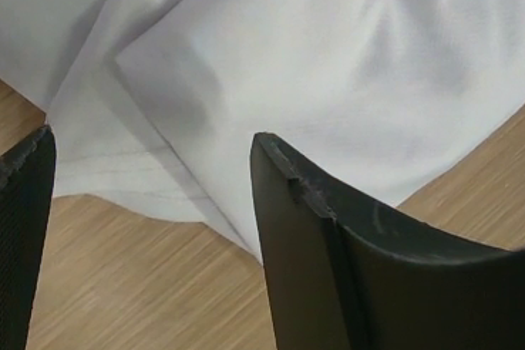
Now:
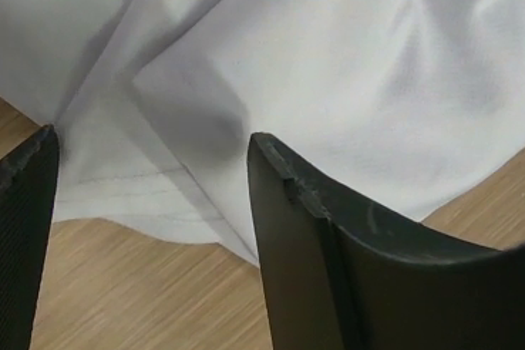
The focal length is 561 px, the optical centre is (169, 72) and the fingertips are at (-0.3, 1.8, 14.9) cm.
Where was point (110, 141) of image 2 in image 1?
[96, 118]
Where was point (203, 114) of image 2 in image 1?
[184, 94]
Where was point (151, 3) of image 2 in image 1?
out of view
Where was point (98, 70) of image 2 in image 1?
[85, 51]
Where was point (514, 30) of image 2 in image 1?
[480, 14]
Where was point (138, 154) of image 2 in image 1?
[124, 131]
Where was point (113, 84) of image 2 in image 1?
[98, 63]
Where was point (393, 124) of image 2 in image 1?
[367, 104]
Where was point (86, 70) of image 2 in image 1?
[74, 52]
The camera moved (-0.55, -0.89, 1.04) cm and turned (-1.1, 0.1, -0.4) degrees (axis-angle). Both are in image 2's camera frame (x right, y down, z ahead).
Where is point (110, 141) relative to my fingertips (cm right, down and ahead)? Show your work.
Match in image 1: (96, 118)
Lens distortion: small
With the camera's turn undone = (96, 118) rotated by (1.1, -0.1, 0.4) degrees = (95, 107)
Disparity in y = 107 - 141 = -34 px
Pixels from centre = 107 - 72 = 35 px
Depth = (focal length * move down - pixels from centre * move ahead) / disparity = (561 * (-0.89) - 35 * 1.04) / (-34) = (-499.29 - 36.4) / (-34) = -535.69 / (-34) = 15.8 cm
Right of the camera = (x - centre x) * depth / focal length = (110 - 169) * 15.8 / 561 = -1.7 cm
Down from the camera = (y - centre y) * depth / focal length = (141 - 72) * 15.8 / 561 = 1.9 cm
From the fingertips = (right, down, depth) - fingertips = (-1.7, 1.9, 15.8) - (-0.3, 1.8, 14.9) = (-1.4, 0.1, 0.9) cm
Between the fingers? yes
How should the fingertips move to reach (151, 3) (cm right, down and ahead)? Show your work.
Match in image 1: out of view, so can't triangulate
Depth by eye: about 13.4 cm
Right of the camera = (x - centre x) * depth / focal length = (151 - 169) * 13.4 / 561 = -0.4 cm
Down from the camera = (y - centre y) * depth / focal length = (3 - 72) * 13.4 / 561 = -1.6 cm
From the fingertips = (right, down, depth) - fingertips = (-0.4, -1.6, 13.4) - (-0.3, 1.8, 14.9) = (-0.1, -3.4, -1.5) cm
Between the fingers? no
